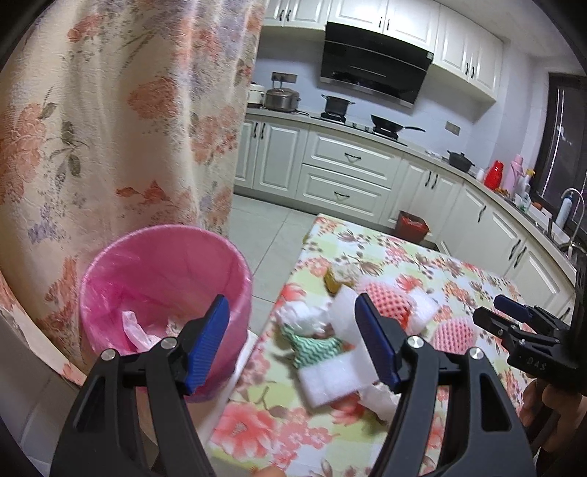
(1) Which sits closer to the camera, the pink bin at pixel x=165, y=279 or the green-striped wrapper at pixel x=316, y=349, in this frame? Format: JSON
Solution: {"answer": "green-striped wrapper"}
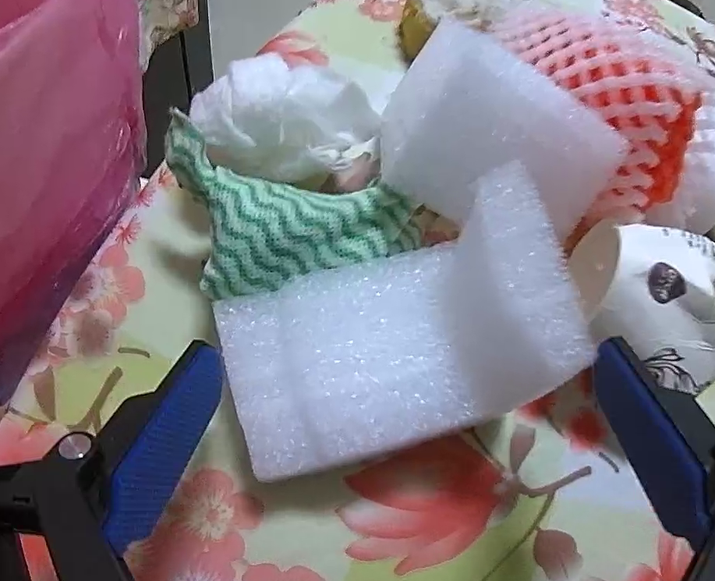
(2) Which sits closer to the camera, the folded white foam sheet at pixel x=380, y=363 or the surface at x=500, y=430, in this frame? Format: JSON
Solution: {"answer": "folded white foam sheet at pixel x=380, y=363"}
